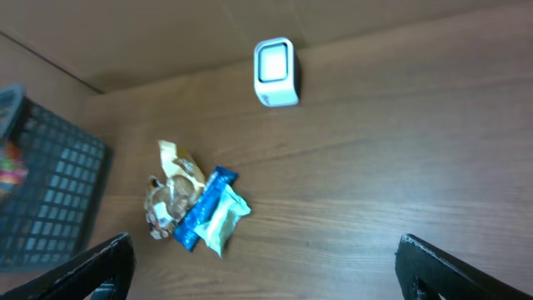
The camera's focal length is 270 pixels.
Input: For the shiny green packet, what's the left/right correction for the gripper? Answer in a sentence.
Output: With respect to the gripper tips, the lateral displacement of the shiny green packet is 0.096 m left.
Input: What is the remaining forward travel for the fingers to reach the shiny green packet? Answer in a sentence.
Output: Measured along the approach axis, the fingertips are short of the shiny green packet by 0.333 m.
